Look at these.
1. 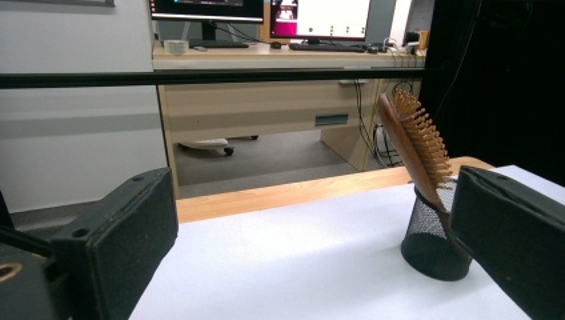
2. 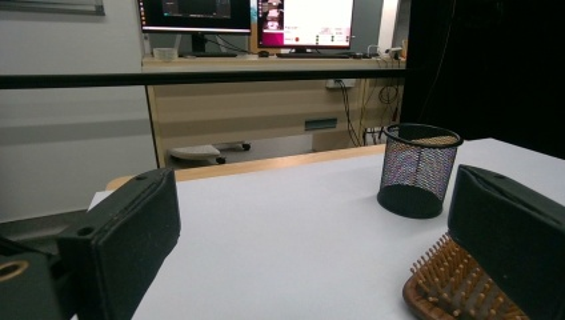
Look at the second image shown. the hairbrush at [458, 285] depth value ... 22.2 centimetres.
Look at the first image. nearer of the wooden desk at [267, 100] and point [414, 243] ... Point [414, 243].
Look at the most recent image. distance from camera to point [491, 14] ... 131.7 centimetres.
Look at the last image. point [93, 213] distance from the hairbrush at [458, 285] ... 25.4 centimetres.
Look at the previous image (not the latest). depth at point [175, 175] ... 149.1 centimetres.
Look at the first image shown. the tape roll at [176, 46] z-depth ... 123.8 centimetres.
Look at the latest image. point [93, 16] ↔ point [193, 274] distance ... 126.7 centimetres.
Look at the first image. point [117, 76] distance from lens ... 93.0 centimetres.
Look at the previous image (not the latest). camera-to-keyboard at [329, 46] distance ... 172.0 centimetres.
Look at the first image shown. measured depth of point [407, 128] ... 28.5 centimetres.
